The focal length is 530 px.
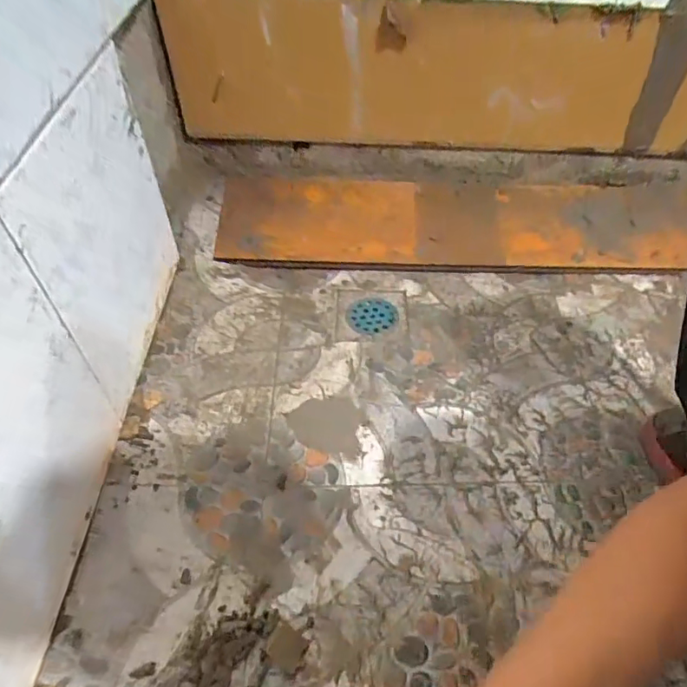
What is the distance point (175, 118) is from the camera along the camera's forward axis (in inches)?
33.33

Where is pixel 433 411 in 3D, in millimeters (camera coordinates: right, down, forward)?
(113, 85, 644)

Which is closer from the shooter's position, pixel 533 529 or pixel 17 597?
pixel 17 597

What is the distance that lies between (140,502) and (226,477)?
90mm

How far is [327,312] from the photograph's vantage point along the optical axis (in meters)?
0.756

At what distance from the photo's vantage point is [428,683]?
44.5 cm

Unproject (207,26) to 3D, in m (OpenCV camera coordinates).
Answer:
(-0.183, -0.433, 0.764)

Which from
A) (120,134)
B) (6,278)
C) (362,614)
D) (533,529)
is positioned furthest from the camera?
(120,134)

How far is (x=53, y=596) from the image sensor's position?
46.5 cm

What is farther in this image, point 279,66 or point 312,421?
point 279,66

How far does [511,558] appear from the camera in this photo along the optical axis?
521 millimetres

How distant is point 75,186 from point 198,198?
0.377 meters

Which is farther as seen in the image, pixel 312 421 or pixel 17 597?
pixel 312 421

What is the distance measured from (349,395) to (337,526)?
17.1 cm

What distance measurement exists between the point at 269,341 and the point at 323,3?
1.425 feet

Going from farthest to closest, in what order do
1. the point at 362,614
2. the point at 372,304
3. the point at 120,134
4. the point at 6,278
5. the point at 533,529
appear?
the point at 372,304, the point at 120,134, the point at 533,529, the point at 362,614, the point at 6,278

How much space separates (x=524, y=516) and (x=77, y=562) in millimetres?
451

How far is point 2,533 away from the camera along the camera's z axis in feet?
1.321

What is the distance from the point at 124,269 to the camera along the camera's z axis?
2.047 feet

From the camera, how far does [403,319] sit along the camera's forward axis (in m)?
0.747

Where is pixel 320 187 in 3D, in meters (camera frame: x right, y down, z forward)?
(-0.035, -0.251, 0.875)

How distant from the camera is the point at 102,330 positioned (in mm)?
568

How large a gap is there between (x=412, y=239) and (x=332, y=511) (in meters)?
0.460
